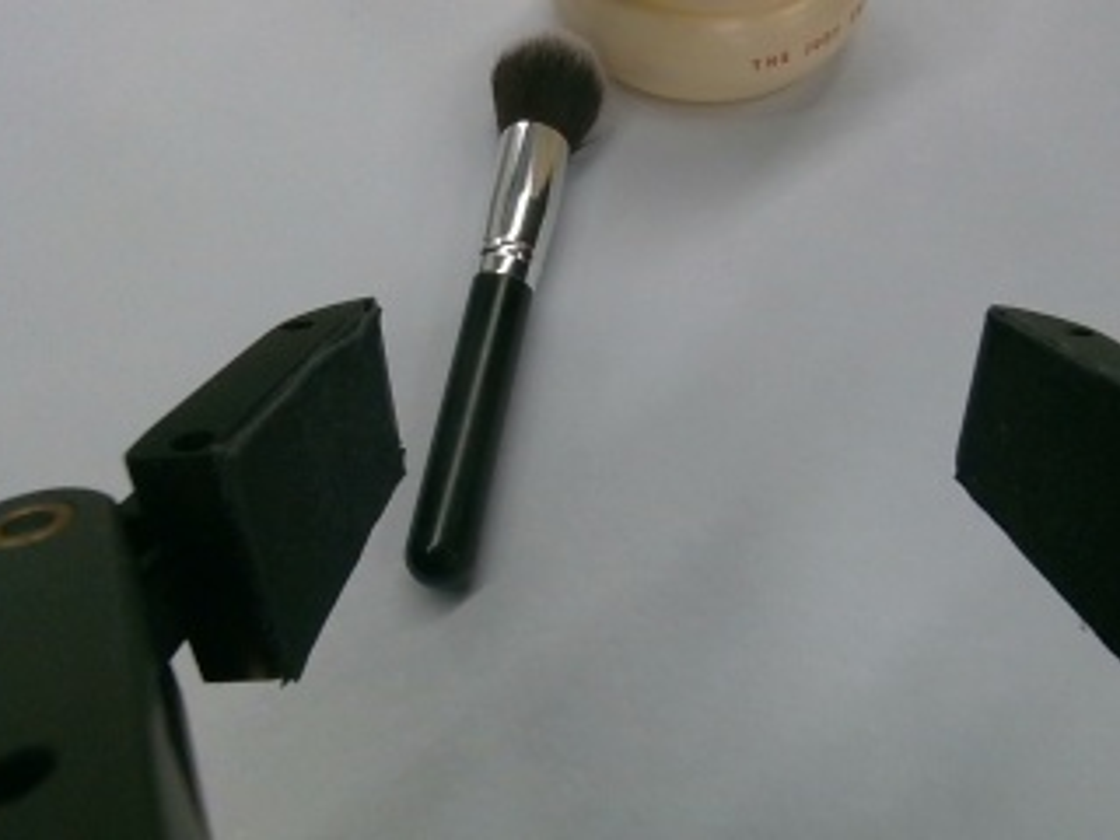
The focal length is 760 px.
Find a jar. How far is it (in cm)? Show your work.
Location: (694, 50)
Endpoints: (596, 50), (838, 50)
Size in pixels = 838 − 596 = 242 px
Real size ≈ 7.5 cm
Distance from the camera = focal length × real size / size in pixels = 760 × 7.5 / 242 = 23.6 cm
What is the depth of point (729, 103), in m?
0.25
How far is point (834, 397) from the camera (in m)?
0.20
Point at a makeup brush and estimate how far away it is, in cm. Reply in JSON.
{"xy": [547, 75], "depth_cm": 22.1}
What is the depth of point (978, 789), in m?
0.16
